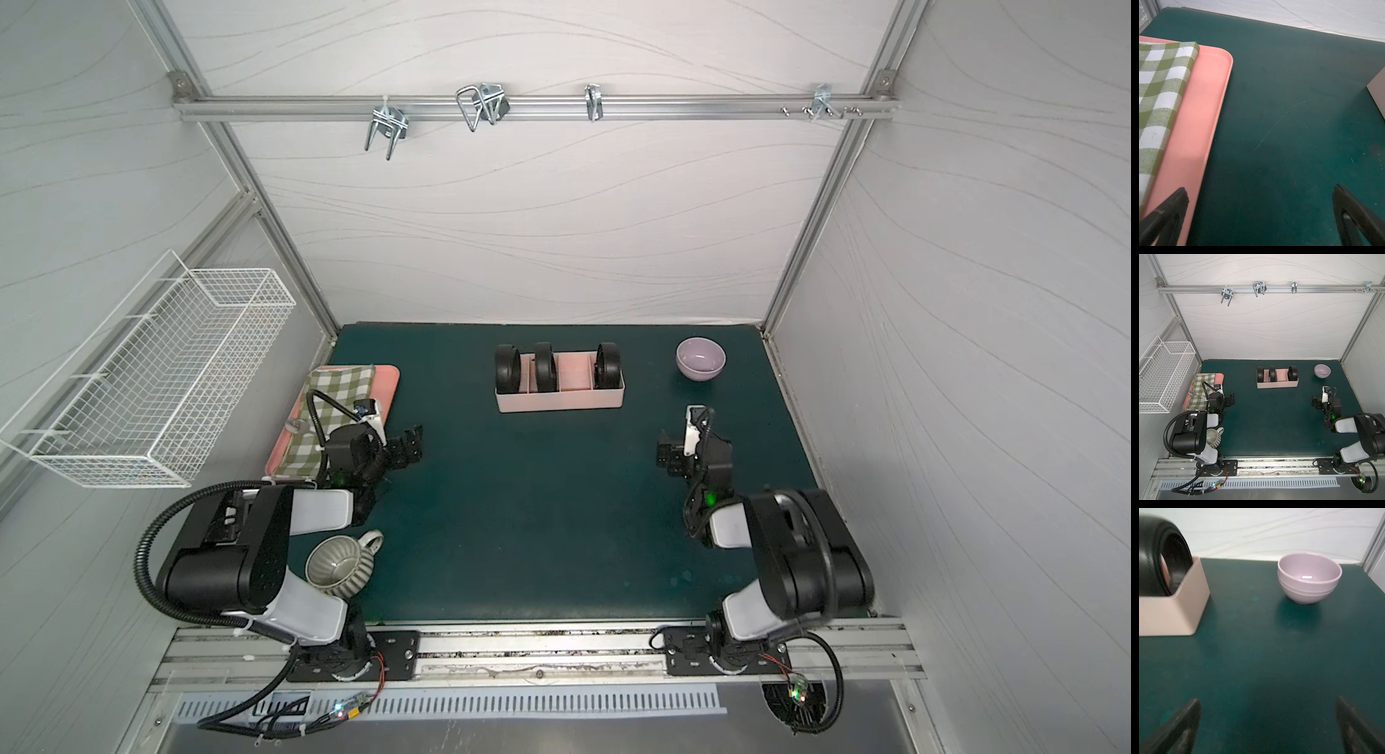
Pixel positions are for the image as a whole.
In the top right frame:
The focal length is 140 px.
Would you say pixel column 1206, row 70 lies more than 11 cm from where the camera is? Yes
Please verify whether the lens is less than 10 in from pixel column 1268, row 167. Yes
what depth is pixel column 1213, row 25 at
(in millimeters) 300 mm
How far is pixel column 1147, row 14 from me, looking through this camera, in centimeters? 31.2 cm
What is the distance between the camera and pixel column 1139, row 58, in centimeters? 20.0 cm
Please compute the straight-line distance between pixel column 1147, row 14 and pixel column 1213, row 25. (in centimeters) 16.9 cm
